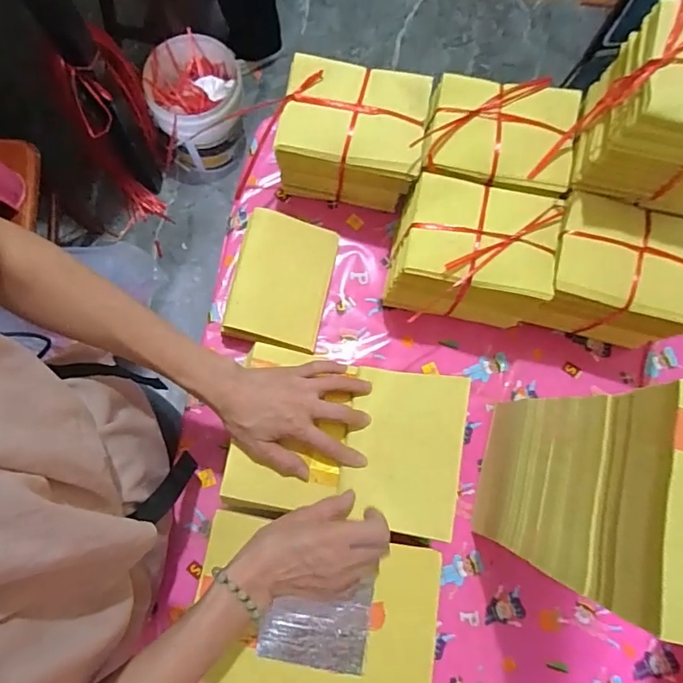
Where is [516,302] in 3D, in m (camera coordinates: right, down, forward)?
(0.194, -0.042, 0.583)

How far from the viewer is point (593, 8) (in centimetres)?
167.2

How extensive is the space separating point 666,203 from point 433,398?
0.326 meters

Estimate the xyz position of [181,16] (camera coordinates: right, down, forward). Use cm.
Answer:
(-51.1, -102.1, 156.6)

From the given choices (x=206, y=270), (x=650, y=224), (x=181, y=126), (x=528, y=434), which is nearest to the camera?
(x=528, y=434)

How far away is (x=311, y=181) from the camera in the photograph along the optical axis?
65.0cm

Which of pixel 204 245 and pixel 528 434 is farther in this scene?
pixel 204 245

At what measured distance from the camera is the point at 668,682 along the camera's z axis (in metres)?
0.596

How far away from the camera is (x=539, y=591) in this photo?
0.600m

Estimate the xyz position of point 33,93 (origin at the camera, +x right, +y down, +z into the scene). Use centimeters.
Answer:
(-87.2, -69.5, 135.2)

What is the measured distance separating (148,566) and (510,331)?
51.0 cm

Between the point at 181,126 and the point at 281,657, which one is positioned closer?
the point at 281,657

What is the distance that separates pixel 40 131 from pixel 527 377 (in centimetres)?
147.6

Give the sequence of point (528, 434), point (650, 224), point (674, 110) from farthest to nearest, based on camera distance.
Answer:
point (650, 224)
point (528, 434)
point (674, 110)

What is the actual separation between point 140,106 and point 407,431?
1.146 m

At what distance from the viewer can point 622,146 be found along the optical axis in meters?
0.507

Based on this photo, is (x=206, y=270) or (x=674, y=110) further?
(x=206, y=270)

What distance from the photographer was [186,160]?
1.468 m

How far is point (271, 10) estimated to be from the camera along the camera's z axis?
1557mm

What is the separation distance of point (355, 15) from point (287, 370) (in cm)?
154.3

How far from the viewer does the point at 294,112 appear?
0.574 m

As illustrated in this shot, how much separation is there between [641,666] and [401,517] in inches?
14.25

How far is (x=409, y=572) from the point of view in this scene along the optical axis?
498 mm
